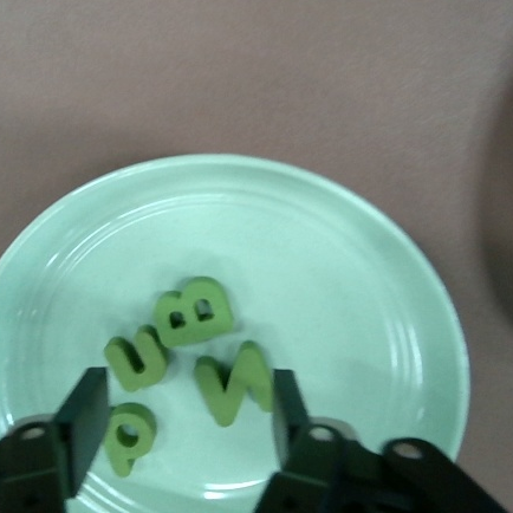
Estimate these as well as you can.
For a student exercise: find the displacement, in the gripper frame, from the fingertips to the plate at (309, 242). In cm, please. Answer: 4.7 centimetres to the right, 5.7 centimetres up, 2.4 centimetres forward
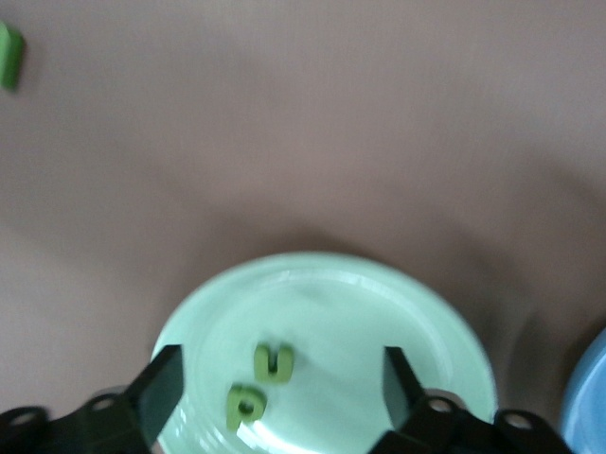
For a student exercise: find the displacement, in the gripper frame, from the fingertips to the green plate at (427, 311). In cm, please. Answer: 7.5 centimetres to the right, 1.7 centimetres up, 3.2 centimetres forward
